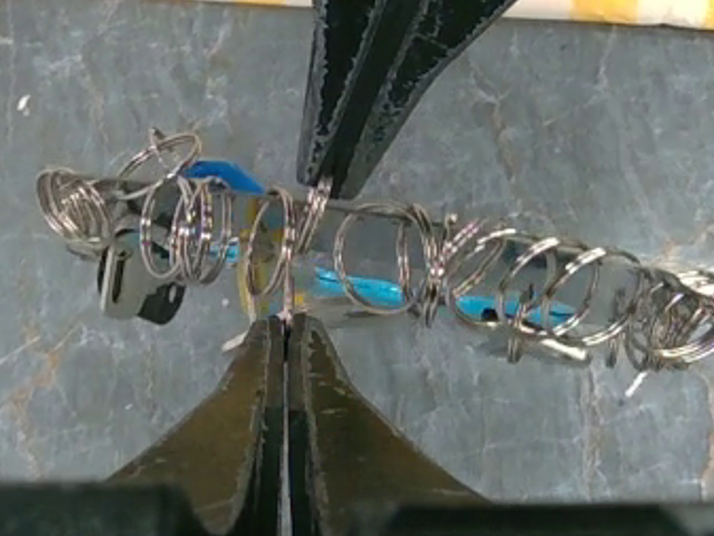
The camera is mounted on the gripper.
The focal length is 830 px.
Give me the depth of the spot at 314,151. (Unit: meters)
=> 0.146
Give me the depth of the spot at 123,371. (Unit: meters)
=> 0.366
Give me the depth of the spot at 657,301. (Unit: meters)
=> 0.176
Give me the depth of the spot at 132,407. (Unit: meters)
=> 0.362
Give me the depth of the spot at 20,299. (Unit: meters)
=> 0.383
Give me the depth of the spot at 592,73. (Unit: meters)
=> 0.357
